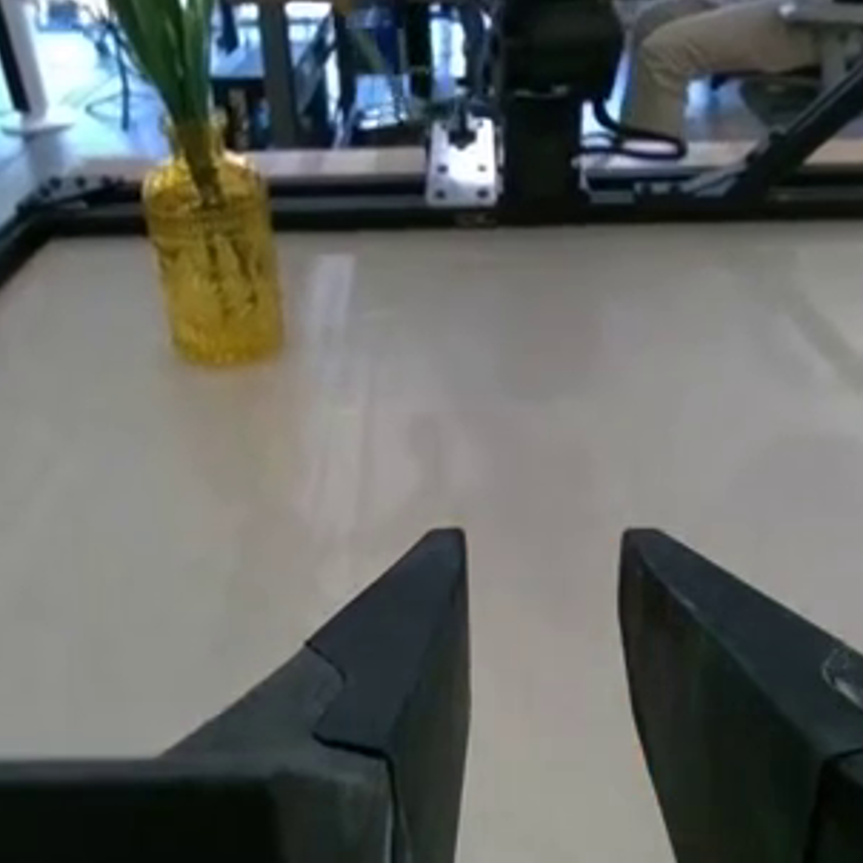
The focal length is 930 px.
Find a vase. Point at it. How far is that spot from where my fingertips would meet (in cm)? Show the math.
Where the fingertips would meet: pixel (544, 576), depth ~ 11.0 cm
Vase: pixel (204, 190), depth ~ 47.7 cm
Forward = object depth - fingertip depth = 47.7 - 11.0 = 36.7 cm
Right of the fingertips ~ -14.1 cm
Down from the fingertips ~ -13.5 cm
Distance = sqrt(forward**2 + right**2 + down**2) = sqrt(36.7**2 + (-14.1)**2 + (-13.5)**2) = 41.6 cm
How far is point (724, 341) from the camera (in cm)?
52.7
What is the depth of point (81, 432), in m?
0.462
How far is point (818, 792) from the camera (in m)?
0.059
